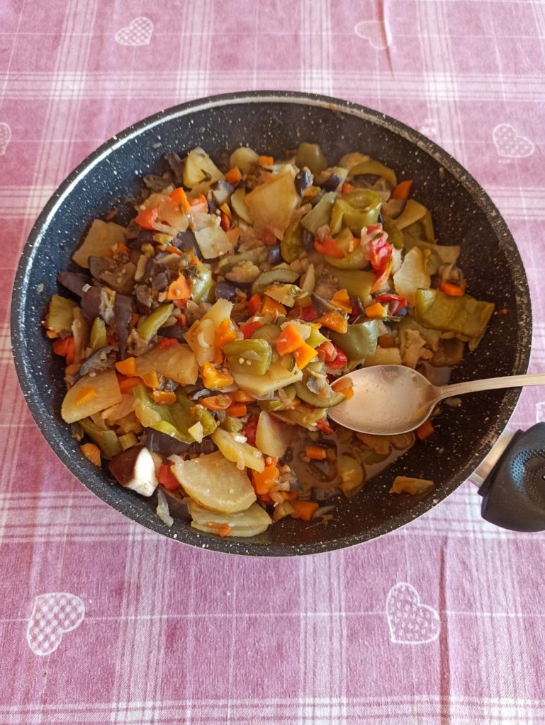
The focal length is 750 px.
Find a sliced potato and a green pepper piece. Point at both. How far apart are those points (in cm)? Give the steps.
Sliced potato: pixel (215, 482), depth ~ 38.4 cm
Green pepper piece: pixel (453, 314), depth ~ 41.8 cm
Offset across the image ~ 15.6 cm
Depth offset = 41.8 - 38.4 = 3.4 cm
Total distance = sqrt(offset across the image**2 + depth offset**2) = sqrt(15.6**2 + 3.4**2) = 16.0 cm
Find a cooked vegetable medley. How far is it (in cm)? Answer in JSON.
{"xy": [254, 332], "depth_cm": 39.8}
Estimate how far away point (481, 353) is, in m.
0.414
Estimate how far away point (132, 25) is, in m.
0.524
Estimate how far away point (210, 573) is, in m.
0.392
